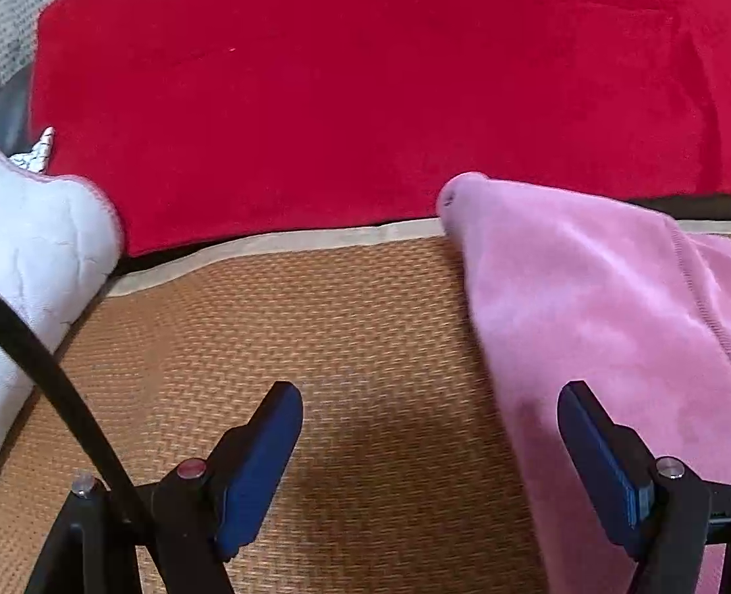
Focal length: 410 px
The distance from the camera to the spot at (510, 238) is 0.205 meters.
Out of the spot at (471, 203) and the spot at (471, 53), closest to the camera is the spot at (471, 203).
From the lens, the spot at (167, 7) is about 0.412 meters away.
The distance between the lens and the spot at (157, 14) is 0.416 meters.
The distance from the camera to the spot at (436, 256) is 0.346 meters.
